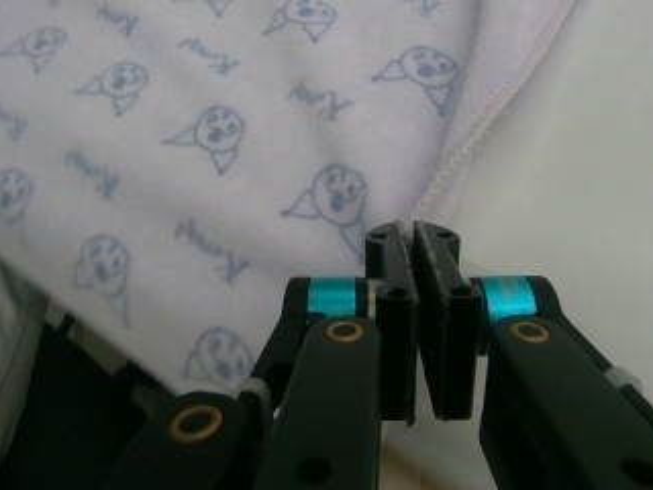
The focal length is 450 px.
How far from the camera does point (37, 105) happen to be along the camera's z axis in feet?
0.610

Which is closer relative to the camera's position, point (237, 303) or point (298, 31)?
point (237, 303)

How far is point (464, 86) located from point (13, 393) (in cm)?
41.1

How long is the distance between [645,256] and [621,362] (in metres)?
0.029

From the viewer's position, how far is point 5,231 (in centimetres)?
17.5

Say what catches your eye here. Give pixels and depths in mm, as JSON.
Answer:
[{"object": "cloth", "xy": [184, 123], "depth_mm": 163}]

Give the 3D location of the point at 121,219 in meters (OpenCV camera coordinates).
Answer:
(-0.069, -0.009, 0.157)

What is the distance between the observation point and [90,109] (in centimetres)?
17.7

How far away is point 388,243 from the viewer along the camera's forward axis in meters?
0.094

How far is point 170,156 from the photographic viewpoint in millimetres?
157

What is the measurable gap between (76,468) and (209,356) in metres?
0.332

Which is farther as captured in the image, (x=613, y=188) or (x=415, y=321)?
(x=613, y=188)

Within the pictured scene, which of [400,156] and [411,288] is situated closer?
[411,288]

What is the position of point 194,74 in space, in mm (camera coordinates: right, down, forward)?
(-49, -64, 171)

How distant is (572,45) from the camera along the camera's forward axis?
0.142 meters

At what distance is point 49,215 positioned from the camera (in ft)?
0.553

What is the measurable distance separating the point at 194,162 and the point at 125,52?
0.070m

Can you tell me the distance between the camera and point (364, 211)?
12.2cm
